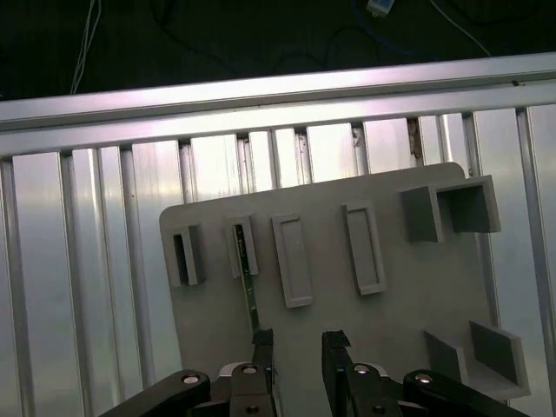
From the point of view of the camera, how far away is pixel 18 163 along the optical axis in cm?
22.9

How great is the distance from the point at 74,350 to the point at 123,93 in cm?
17.6

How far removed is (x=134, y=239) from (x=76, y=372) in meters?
0.095

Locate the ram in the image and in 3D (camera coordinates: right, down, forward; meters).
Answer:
[248,282], at (-0.018, 0.043, 0.212)

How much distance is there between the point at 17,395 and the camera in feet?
0.726

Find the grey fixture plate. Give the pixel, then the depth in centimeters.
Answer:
(390, 313), 22.8 centimeters

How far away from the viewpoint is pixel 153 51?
3.520 feet

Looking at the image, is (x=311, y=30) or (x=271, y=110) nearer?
(x=271, y=110)

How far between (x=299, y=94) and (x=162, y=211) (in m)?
0.124

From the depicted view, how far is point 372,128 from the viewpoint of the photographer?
0.786 ft

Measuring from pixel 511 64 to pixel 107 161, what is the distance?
293mm

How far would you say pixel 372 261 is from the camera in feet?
0.720

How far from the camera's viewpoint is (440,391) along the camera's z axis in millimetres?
98

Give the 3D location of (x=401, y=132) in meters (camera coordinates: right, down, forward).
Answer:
(0.087, -0.056, 0.240)

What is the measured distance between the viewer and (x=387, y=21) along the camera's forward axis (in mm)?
1104

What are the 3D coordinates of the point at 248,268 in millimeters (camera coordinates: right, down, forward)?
(-18, 33, 207)

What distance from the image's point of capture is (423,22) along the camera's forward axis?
111.1cm

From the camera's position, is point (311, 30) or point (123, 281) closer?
point (123, 281)

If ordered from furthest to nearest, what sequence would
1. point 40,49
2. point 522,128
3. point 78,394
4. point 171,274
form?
point 40,49 > point 522,128 > point 78,394 > point 171,274
